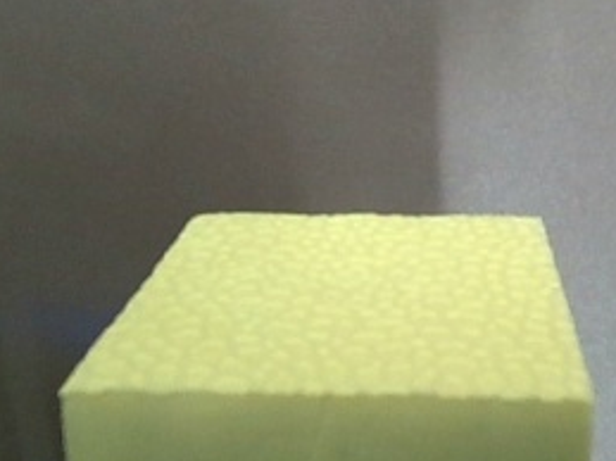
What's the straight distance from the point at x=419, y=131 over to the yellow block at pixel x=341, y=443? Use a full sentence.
A straight line from the point at x=419, y=131 to the yellow block at pixel x=341, y=443 would be 13.7 cm long.
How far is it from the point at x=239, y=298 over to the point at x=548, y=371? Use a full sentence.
From the point at x=239, y=298 to the point at x=548, y=371 it is 4.4 cm.
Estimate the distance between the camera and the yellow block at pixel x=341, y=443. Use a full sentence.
As far as I can tell, the yellow block at pixel x=341, y=443 is 10.6 cm from the camera.
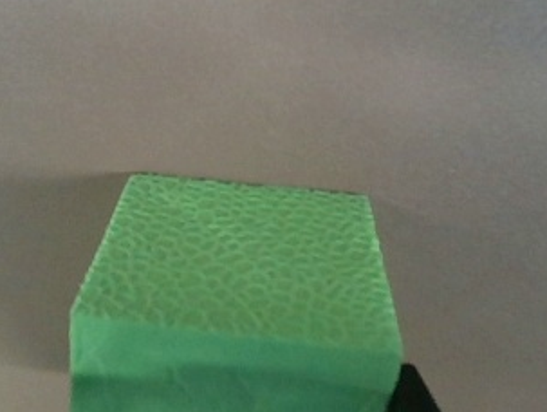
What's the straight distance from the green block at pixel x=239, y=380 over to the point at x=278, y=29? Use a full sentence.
A straight line from the green block at pixel x=239, y=380 to the point at x=278, y=29 would be 7.9 cm long.
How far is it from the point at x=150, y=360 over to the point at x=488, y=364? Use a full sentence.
From the point at x=150, y=360 to the point at x=488, y=364 it is 11.4 cm.
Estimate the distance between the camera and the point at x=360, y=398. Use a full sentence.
As far as I can tell, the point at x=360, y=398 is 13.4 cm from the camera.
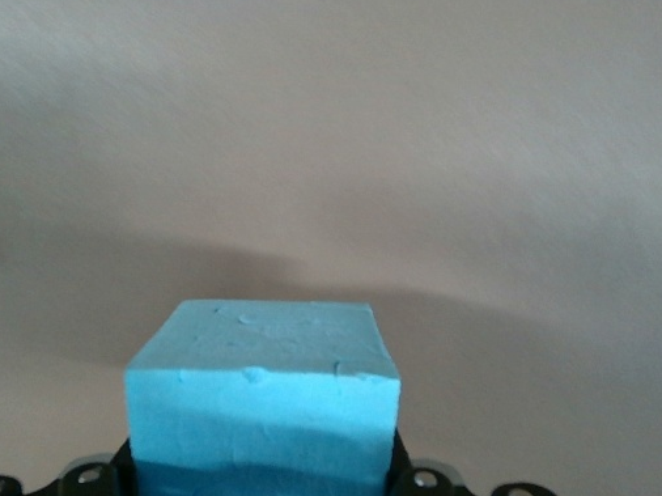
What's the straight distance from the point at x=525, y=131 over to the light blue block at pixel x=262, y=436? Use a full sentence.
A straight line from the point at x=525, y=131 to the light blue block at pixel x=262, y=436 would be 17.0 cm long.
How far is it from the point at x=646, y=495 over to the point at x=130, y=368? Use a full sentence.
From the point at x=646, y=495 to the point at x=130, y=368 it is 26.7 cm.
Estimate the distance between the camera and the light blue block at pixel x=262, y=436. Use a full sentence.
As far as I can tell, the light blue block at pixel x=262, y=436 is 11.3 cm from the camera.
